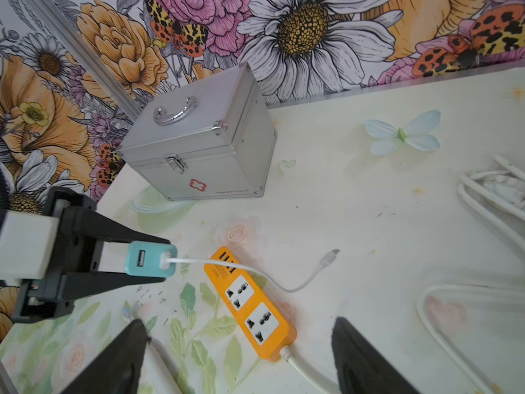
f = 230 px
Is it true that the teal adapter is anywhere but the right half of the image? yes
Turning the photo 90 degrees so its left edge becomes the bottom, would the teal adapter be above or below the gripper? below
